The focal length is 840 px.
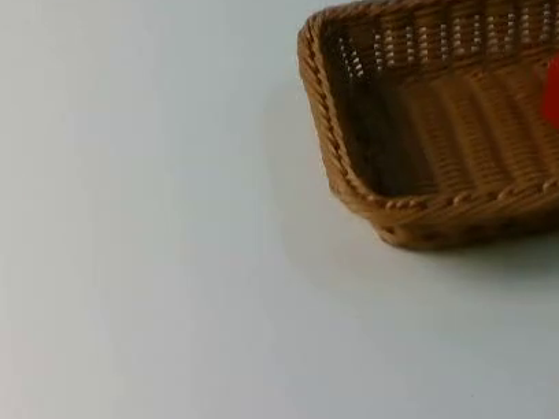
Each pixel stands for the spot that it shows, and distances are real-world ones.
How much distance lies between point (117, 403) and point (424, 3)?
32.3 centimetres

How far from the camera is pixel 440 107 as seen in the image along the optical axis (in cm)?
57.5

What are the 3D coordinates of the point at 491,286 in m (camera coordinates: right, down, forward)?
(0.124, 0.045, 0.488)

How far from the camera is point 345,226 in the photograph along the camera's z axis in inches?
20.96

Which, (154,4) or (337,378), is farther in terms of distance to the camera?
(154,4)

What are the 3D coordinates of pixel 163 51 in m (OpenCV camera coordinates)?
(-0.092, -0.125, 0.668)

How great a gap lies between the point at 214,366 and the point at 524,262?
191 millimetres

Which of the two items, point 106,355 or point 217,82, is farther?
point 217,82

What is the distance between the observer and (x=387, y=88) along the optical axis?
595mm

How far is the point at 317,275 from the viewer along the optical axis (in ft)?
1.676

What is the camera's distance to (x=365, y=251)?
1.697ft

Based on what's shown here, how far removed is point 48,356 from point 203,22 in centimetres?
31.5

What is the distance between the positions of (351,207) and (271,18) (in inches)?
10.62

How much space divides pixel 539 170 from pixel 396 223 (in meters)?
0.124

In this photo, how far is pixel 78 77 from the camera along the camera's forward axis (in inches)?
25.90

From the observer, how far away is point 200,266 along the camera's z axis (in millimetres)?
523

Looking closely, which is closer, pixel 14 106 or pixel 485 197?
pixel 485 197

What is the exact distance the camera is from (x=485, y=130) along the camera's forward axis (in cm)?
55.4

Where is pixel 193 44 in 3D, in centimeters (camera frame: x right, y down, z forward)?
(-6.8, -13.1, 66.9)

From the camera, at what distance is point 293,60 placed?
64.1cm

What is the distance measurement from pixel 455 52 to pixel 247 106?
15.4 cm
